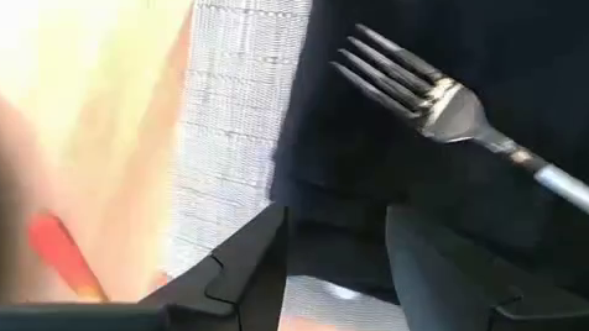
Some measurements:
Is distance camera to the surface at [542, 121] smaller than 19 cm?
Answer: Yes.
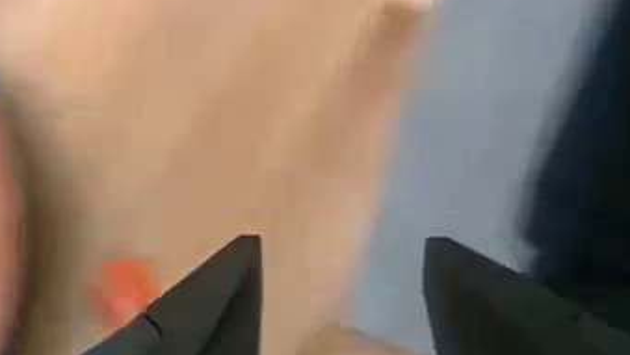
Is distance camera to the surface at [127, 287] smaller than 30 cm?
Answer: Yes.
